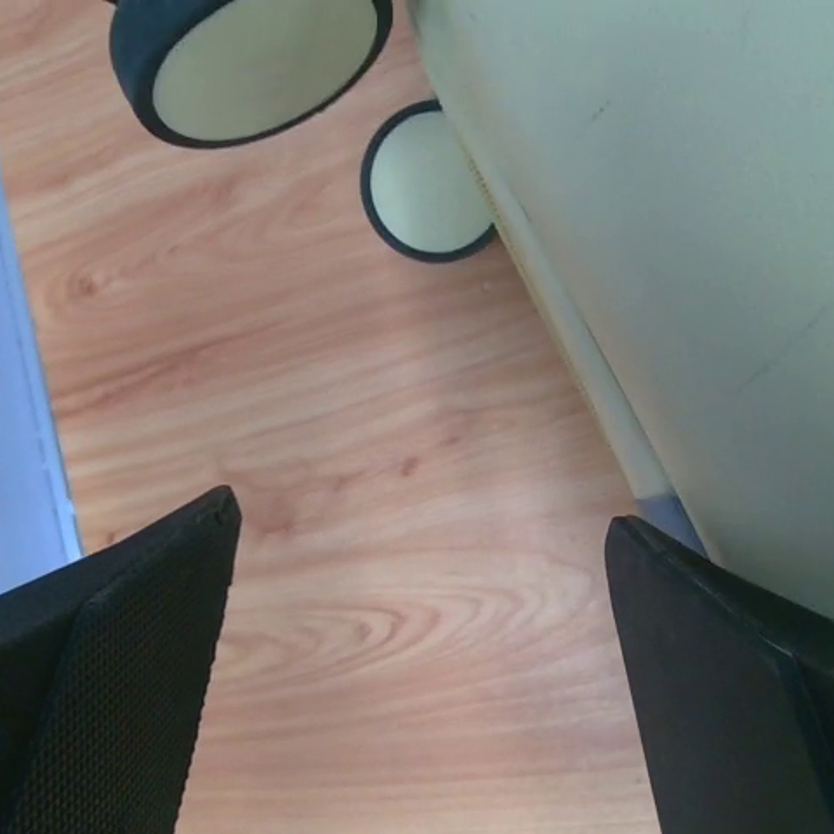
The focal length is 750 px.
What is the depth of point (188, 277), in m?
0.343
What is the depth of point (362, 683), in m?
0.334
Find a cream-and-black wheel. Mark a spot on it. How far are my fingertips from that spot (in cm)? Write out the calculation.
Where the fingertips would meet: pixel (421, 518), depth ≈ 14.9 cm
Cream-and-black wheel: pixel (424, 198), depth ≈ 30.9 cm
Ahead = object depth - fingertip depth = 30.9 - 14.9 = 16.0 cm
Right of the fingertips ≈ 0.1 cm
Down from the fingertips ≈ -11.1 cm
Straight-line distance = sqrt(ahead^2 + right^2 + down^2) = sqrt(16.0^2 + 0.1^2 + (-11.1)^2) = 19.5 cm
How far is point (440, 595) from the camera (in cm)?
32.1
